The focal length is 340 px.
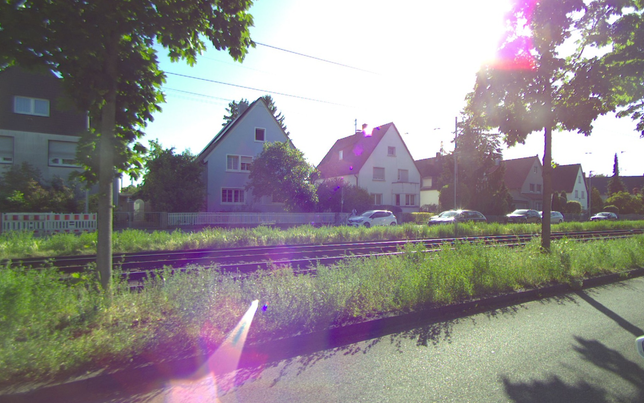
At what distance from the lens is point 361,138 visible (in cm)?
4149

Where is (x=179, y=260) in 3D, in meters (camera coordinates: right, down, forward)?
(-3.86, 1.55, 9.19)

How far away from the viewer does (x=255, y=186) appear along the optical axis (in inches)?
1047

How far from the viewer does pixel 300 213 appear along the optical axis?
26.6m

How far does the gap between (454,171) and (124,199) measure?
33.5m

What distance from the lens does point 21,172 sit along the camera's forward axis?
20.8 m

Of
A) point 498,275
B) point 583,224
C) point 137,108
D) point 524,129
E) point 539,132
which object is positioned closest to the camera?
point 137,108

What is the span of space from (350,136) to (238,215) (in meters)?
24.9

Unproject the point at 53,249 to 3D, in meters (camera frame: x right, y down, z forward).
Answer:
(-7.99, 1.36, 10.12)

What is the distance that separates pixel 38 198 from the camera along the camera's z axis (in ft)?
65.0

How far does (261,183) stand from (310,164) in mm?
4545

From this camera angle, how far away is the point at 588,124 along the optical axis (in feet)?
25.3

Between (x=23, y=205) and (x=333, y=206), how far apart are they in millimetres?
23226

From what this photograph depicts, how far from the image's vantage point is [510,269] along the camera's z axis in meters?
6.24

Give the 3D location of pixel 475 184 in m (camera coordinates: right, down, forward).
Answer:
(17.95, -1.90, 39.43)

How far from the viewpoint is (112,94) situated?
411 centimetres

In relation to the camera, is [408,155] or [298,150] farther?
[408,155]

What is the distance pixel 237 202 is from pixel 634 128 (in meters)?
26.1

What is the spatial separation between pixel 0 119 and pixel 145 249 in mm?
20266

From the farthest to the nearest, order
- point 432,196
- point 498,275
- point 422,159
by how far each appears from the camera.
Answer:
point 422,159, point 432,196, point 498,275

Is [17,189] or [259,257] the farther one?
[17,189]

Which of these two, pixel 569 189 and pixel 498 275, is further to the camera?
pixel 569 189

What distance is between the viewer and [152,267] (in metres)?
8.74
